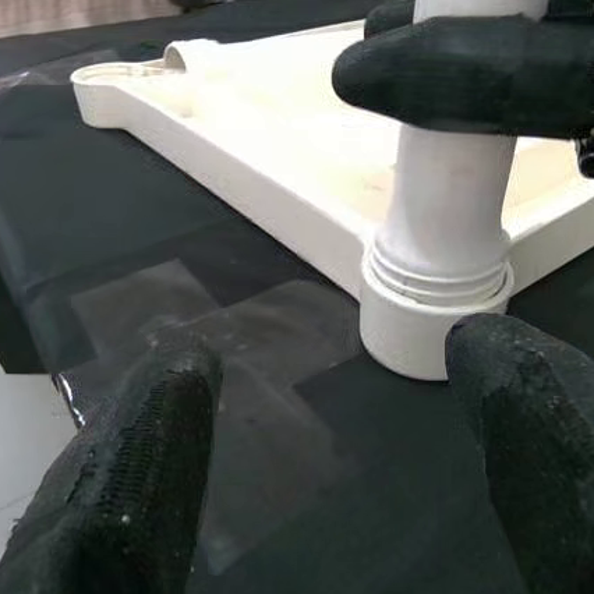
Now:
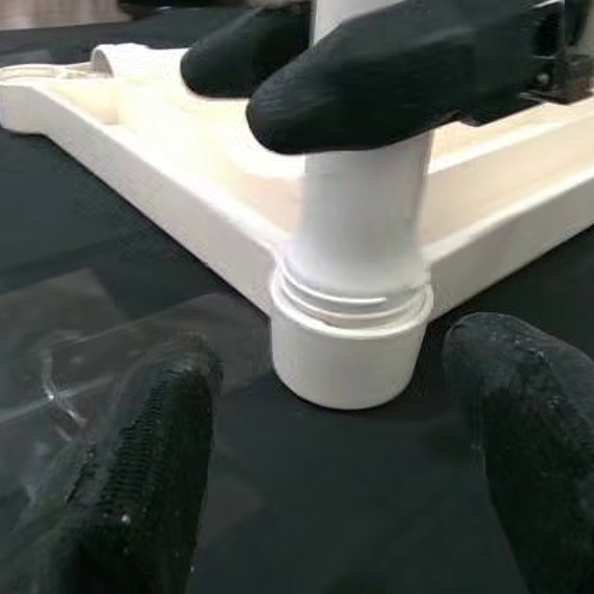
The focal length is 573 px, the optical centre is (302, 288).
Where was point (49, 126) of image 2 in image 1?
[131, 122]
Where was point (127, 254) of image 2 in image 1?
[213, 243]
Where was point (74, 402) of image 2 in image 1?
hidden
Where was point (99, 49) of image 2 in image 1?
[172, 46]
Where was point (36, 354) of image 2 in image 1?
[143, 337]
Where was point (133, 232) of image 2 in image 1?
[215, 222]
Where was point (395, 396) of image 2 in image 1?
hidden
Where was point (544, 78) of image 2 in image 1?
moved
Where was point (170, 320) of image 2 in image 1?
[260, 303]
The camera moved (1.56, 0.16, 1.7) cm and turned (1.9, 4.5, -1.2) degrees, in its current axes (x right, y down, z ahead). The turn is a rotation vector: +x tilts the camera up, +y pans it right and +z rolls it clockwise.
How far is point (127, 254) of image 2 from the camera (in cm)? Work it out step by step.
Match in image 1: (213, 243)
Lens distortion: small
With the camera's turn undone = (213, 243) rotated by (-1.9, -4.5, 1.2) degrees = (167, 259)
Shift in x = 167 - 127 = 40 px
Pixels from centre = 167 - 302 = -135 px
Depth = (focal length * move right - pixels from centre * move ahead) / shift = (573 * 1.56 - (-135) * 1.7) / 40 = (893.88 - (-229.5)) / 40 = 1123.38 / 40 = 28.1 cm
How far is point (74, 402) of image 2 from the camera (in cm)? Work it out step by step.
Match in image 1: hidden, so can't triangulate
Depth ≈ 20.2 cm
